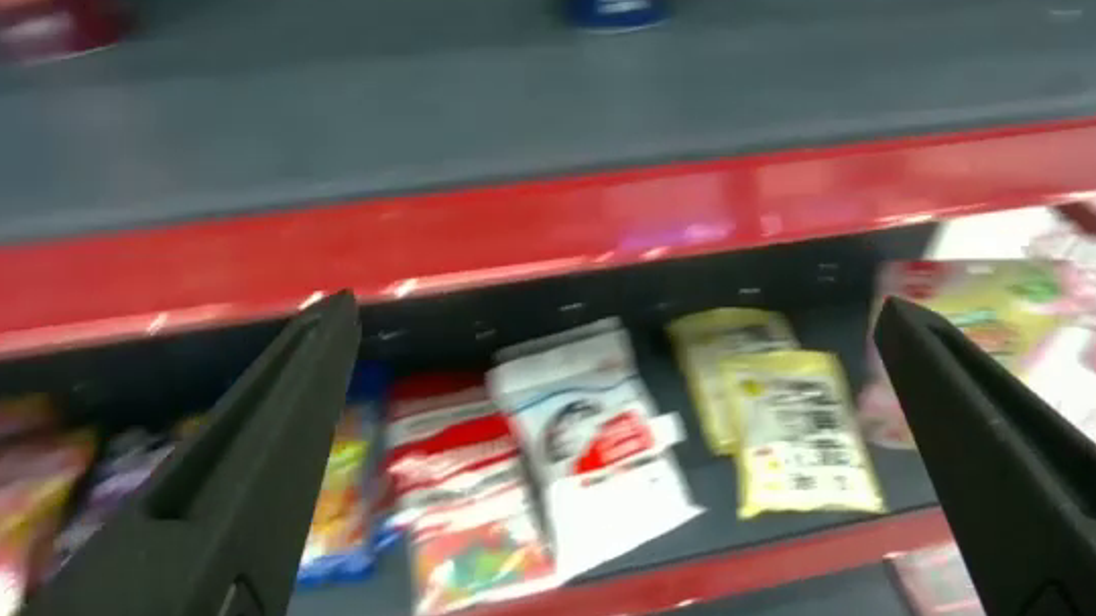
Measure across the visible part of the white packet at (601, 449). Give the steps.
Actual size ≈ 23.5 cm
Edges: (558, 334), (637, 545)
Size in pixels = sqrt((637 - 558)^2 + (545 - 334)^2) = 225 px
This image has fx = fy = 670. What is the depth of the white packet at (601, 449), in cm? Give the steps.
Distance = focal length * actual size / size in pixels = 670 * 23.5 / 225 = 70.0 cm
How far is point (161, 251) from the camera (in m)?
0.262
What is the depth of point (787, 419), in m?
0.675
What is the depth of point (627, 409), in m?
0.656
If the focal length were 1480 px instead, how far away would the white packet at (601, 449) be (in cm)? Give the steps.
Distance = focal length * actual size / size in pixels = 1480 * 23.5 / 225 = 154.6 cm
